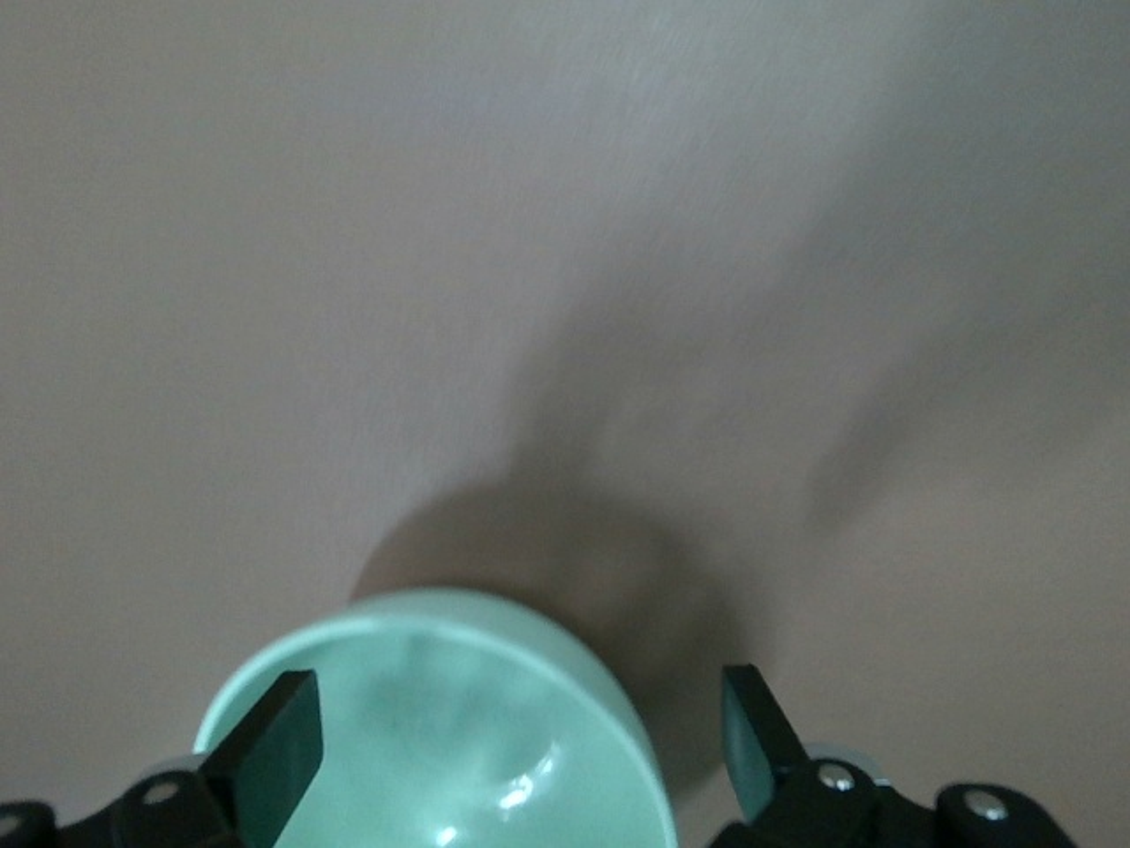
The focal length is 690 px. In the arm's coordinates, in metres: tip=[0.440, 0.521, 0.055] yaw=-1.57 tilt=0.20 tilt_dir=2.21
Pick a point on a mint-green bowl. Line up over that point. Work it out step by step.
Mint-green bowl: pixel (477, 728)
Where the gripper would land: (533, 649)
Offset right in the picture ≈ -0.028 m
Offset up in the picture ≈ -0.053 m
Picture right, in the arm's axes = (cos(yaw), sin(yaw)) = (cos(-1.57), sin(-1.57)) = (0.001, -1.000)
Picture up, in the arm's axes = (-sin(yaw), cos(yaw)) = (1.000, 0.001)
Move = offset right * picture right + offset up * picture up = -0.028 * (0.001, -1.000) + (-0.053) * (1.000, 0.001) = (-0.053, 0.028) m
Goal = tip + move = (0.440, 0.521) + (-0.053, 0.028) = (0.387, 0.549) m
Distance to move = sqrt((-0.053)^2 + 0.028^2) = 0.060 m
Lined up before the move (within 0.02 m)? 0.060 >= 0.02, so no
